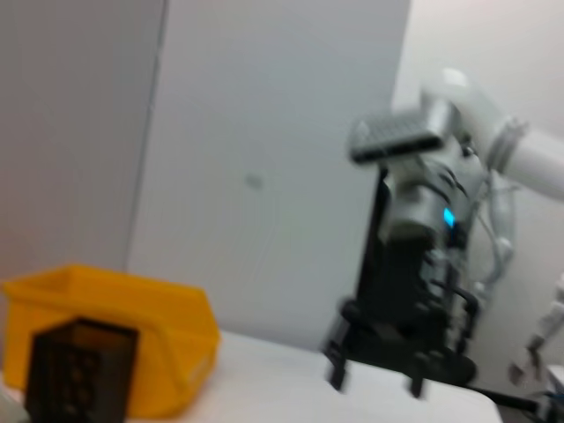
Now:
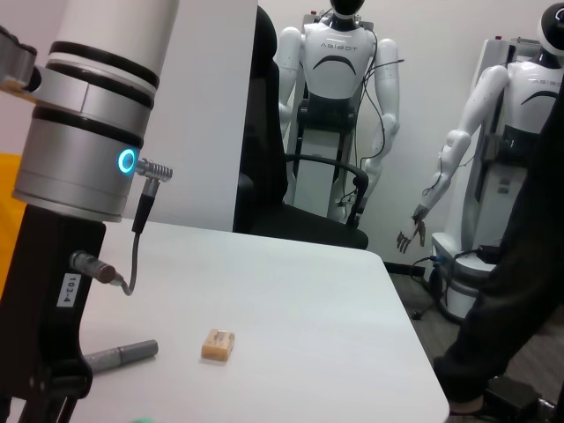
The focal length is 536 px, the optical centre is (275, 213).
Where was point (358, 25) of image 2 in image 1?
[470, 151]
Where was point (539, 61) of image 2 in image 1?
out of view
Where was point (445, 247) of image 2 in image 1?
[563, 385]
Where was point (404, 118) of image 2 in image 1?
[519, 242]
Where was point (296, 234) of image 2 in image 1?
[399, 356]
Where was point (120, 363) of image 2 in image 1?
out of view
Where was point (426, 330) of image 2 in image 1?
out of view
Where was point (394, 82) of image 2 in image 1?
[509, 208]
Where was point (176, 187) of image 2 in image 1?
[294, 308]
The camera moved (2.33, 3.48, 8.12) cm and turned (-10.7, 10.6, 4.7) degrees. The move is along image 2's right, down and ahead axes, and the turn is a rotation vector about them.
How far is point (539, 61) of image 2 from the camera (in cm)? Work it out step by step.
Match in image 1: out of view, so can't triangulate
Depth ≈ 231.8 cm
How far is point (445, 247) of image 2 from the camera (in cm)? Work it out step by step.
Match in image 1: (563, 385)
Lens distortion: small
Corrected for the turn = (563, 385) rotated by (10.7, -10.6, -4.7) degrees = (445, 253)
Disparity in y = 253 - 247 = 6 px, too small to triangulate
Depth ≈ 270.7 cm
